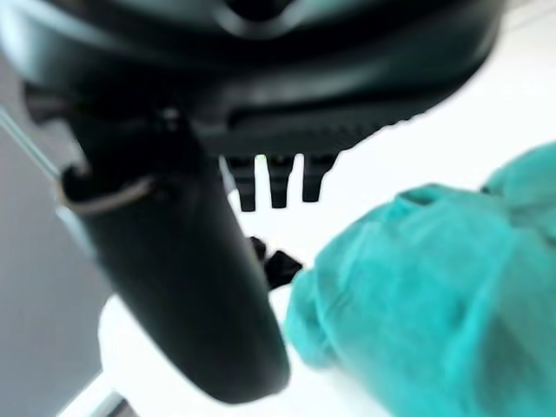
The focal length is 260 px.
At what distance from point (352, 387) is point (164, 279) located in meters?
0.168

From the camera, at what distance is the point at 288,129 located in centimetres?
6.1

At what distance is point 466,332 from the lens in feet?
0.340

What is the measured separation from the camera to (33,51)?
4.2cm

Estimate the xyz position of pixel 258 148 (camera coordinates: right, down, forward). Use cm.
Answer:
(-0.5, -1.9, 7.3)

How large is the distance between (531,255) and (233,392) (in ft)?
0.411

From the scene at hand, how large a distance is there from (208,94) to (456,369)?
4.99 inches

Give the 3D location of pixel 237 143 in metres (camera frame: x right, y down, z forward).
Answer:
(-0.010, -0.019, 0.067)

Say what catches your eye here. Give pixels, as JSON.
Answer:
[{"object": "teal cloth", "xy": [434, 294]}, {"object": "black garment", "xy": [275, 262]}]

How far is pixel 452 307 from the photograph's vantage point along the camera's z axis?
0.114 metres

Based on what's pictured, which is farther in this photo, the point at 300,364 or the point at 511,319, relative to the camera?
the point at 300,364

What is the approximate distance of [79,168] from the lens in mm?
52

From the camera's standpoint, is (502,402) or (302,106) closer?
(302,106)

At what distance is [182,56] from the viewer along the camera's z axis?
43mm

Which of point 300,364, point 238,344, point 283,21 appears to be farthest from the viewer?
point 300,364

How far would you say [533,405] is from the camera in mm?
81

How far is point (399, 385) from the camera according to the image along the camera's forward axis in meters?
0.121

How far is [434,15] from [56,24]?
0.059m
